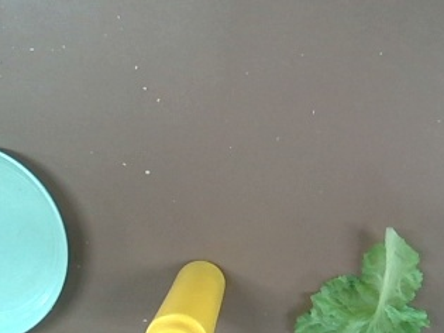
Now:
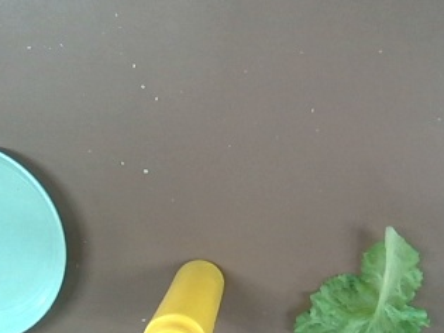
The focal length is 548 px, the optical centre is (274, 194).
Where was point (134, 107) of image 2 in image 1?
[136, 109]
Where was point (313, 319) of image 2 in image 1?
[314, 320]
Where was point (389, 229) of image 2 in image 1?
[390, 230]
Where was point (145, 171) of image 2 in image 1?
[147, 172]
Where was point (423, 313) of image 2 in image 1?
[423, 314]
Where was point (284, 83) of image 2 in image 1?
[285, 85]
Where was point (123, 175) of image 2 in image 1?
[125, 176]
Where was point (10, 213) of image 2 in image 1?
[12, 214]
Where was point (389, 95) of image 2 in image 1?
[390, 97]
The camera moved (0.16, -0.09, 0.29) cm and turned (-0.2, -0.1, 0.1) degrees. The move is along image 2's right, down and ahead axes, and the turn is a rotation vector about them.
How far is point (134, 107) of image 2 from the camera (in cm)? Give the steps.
In image 1: (136, 109)
Lens distortion: small
With the camera's turn undone = (136, 109) rotated by (0.2, 0.1, -0.1) degrees = (137, 107)
Disparity in x = 137 - 134 = 3 px, too small to triangulate
Estimated depth ≈ 49.3 cm
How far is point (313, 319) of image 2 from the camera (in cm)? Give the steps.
In image 1: (314, 320)
Lens distortion: small
With the camera's turn undone = (314, 320) rotated by (0.2, 0.1, -0.1) degrees = (315, 318)
Disparity in x = 315 - 313 = 2 px, too small to triangulate
Estimated depth ≈ 51.4 cm
